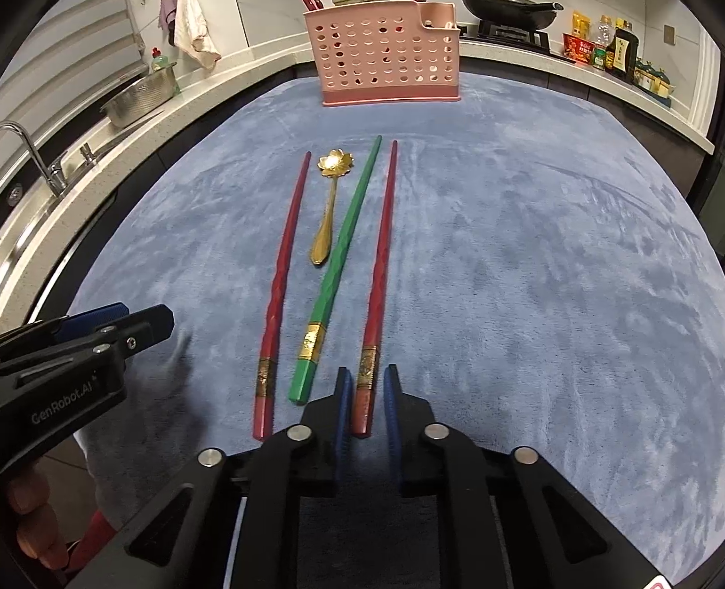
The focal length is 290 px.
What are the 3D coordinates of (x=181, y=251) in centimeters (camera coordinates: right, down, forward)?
(-14.5, -3.5, 20.1)

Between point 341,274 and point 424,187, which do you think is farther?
point 424,187

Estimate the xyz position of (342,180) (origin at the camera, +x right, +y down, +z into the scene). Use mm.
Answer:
(-16, -90, 216)

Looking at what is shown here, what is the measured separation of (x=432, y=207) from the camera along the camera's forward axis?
0.185 meters

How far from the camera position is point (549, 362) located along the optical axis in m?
0.115

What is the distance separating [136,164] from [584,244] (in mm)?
545

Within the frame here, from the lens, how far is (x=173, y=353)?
149mm

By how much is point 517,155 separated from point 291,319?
23.5cm

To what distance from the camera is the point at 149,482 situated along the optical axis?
4.07 inches

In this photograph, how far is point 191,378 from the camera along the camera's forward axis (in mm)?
138

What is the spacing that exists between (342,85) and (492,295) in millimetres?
335

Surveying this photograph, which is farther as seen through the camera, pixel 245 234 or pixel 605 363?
pixel 245 234

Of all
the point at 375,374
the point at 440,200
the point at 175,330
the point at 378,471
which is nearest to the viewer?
the point at 378,471

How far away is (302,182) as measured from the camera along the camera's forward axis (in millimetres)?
222

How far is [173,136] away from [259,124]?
0.616 ft

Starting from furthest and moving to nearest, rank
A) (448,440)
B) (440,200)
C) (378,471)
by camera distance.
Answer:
(440,200), (378,471), (448,440)

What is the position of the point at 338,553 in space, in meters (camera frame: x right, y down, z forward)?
(-0.010, 0.103, 0.082)

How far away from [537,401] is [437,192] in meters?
0.150

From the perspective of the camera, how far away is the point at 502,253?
15.5cm

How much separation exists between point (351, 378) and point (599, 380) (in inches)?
4.80

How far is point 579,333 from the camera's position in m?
0.119

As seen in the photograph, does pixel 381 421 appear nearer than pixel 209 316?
Yes

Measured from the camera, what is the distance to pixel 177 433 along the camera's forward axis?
0.120 metres
